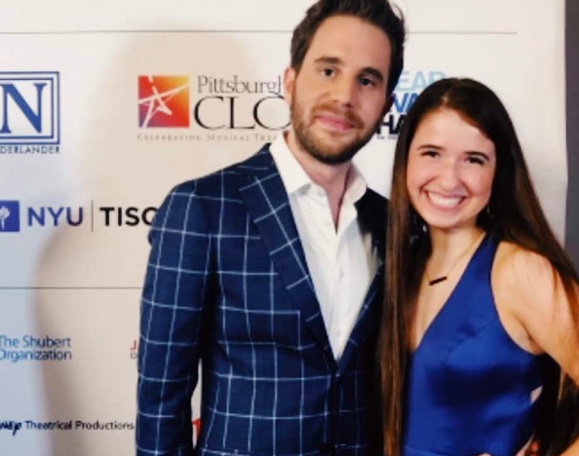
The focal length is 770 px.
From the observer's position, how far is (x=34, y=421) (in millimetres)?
1981

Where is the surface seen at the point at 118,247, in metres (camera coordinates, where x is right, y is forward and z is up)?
(-0.42, 1.95, -0.05)

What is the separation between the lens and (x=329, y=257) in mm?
1469

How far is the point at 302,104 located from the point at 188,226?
0.37 meters

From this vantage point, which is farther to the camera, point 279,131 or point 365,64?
point 279,131

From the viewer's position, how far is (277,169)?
145cm

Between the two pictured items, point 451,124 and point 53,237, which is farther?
point 53,237

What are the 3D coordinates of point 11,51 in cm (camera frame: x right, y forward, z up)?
(-68, 192, 43)

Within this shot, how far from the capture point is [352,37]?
1.55 m

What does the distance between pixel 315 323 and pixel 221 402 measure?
0.23 meters

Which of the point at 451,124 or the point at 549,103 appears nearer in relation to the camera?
the point at 451,124

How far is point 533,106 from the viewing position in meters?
1.83

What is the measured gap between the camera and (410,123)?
144cm

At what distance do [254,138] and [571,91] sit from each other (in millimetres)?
860

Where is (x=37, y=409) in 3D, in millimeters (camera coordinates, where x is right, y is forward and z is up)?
(-634, 1981, -458)

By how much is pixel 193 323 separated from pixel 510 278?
56cm

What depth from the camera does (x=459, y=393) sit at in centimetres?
136

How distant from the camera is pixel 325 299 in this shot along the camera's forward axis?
1.45m

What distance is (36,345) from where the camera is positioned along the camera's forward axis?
1.97 meters

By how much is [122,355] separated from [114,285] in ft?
0.58

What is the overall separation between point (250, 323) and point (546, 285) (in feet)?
1.69
